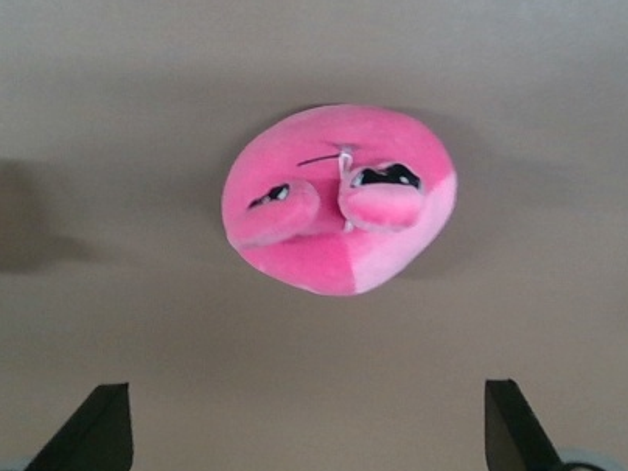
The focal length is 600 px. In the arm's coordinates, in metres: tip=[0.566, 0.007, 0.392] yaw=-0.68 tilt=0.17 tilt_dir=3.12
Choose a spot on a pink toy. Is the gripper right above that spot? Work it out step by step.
Pink toy: at (342, 190)
Where the gripper would land: (373, 196)
Gap right in the picture ~ -0.021 m
Gap up in the picture ~ -0.001 m
Picture right, in the arm's axes = (cos(yaw), sin(yaw)) = (cos(-0.68), sin(-0.68)) = (0.778, -0.629)
Picture up, in the arm's axes = (-sin(yaw), cos(yaw)) = (0.629, 0.778)
Move = gap right * picture right + gap up * picture up = -0.021 * (0.778, -0.629) + (-0.001) * (0.629, 0.778) = (-0.017, 0.012) m
New position = tip + move = (0.566, 0.007) + (-0.017, 0.012) = (0.549, 0.019) m
Length of the move = sqrt((-0.017)**2 + 0.012**2) = 0.021 m
Lined up (within 0.02 m)? 0.021 >= 0.02, so no
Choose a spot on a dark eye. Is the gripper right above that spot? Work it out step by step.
Dark eye: at (277, 193)
Where the gripper would land: (373, 196)
Gap right in the picture ~ -0.065 m
Gap up in the picture ~ -0.005 m
Picture right, in the arm's axes = (cos(yaw), sin(yaw)) = (cos(-0.68), sin(-0.68)) = (0.778, -0.629)
Picture up, in the arm's axes = (-sin(yaw), cos(yaw)) = (0.629, 0.778)
Move = gap right * picture right + gap up * picture up = -0.065 * (0.778, -0.629) + (-0.005) * (0.629, 0.778) = (-0.054, 0.037) m
New position = tip + move = (0.566, 0.007) + (-0.054, 0.037) = (0.512, 0.044) m
Length of the move = sqrt((-0.054)**2 + 0.037**2) = 0.065 m
Lined up (within 0.02 m)? 0.065 >= 0.02, so no
